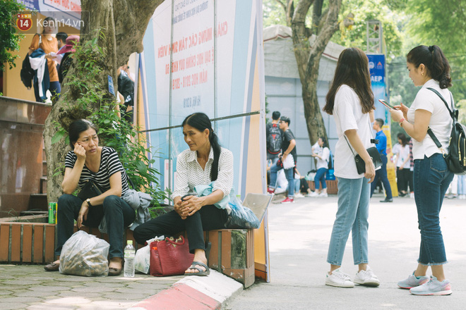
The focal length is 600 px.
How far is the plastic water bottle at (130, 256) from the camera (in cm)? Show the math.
Edges: (130, 240), (128, 277)
True size: about 29.6 cm
Apparent size = sqrt((130 - 128)^2 + (277 - 240)^2) = 37 px
Depth = focal length * true size / apparent size = 600 * 29.6 / 37 = 480.0 cm
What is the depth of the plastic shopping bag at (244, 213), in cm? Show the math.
Edges: (225, 223), (260, 223)
True size: about 28.8 cm
Apparent size = 260 - 225 = 35 px
Depth = focal length * true size / apparent size = 600 * 28.8 / 35 = 493.7 cm
